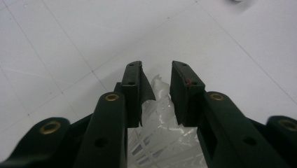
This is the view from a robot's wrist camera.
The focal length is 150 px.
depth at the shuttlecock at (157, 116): 3.9 inches.
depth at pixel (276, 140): 2.4 inches.
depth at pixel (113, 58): 5.3 inches.
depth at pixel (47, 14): 5.7 inches.
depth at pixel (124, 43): 5.5 inches.
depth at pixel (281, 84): 5.2 inches.
